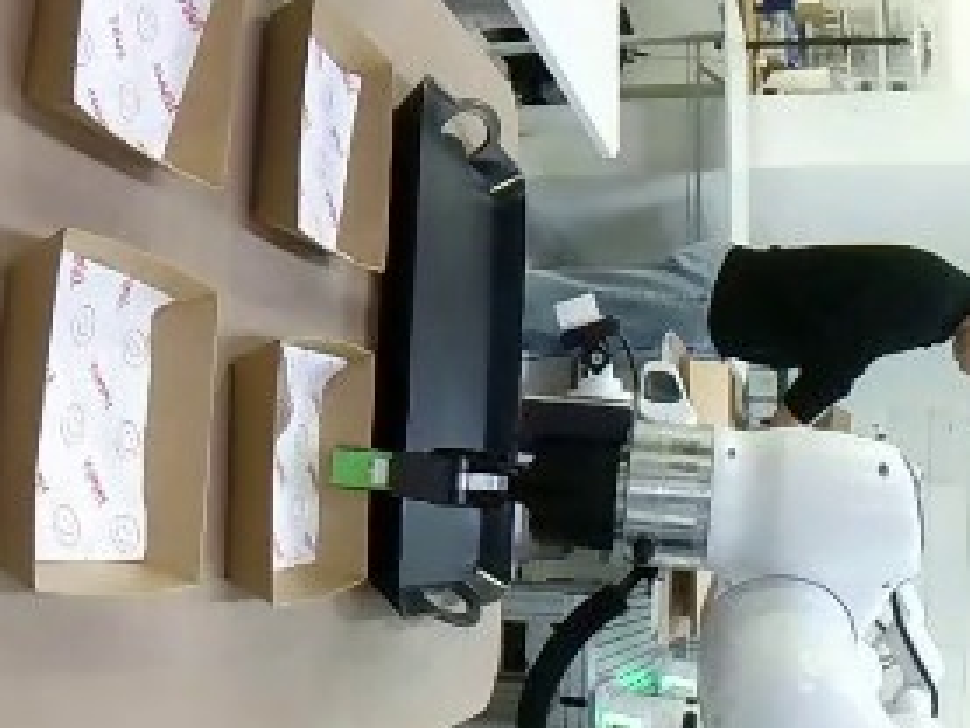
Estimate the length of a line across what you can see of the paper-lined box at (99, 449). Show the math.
Real size ≈ 15.5 cm
Opposite edges: (90, 591), (114, 242)
Size in pixels = √((114 − 90)² + (591 − 242)²) = 350 px
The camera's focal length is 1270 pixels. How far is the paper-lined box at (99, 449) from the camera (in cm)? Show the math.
Depth = focal length × real size ÷ size in pixels = 1270 × 15.5 ÷ 350 = 56.2 cm
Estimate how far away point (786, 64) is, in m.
4.68
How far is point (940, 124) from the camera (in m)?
4.07
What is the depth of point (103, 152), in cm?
54.8
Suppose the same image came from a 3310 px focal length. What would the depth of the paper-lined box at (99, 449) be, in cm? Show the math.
Depth = focal length × real size ÷ size in pixels = 3310 × 15.5 ÷ 350 = 146.6 cm
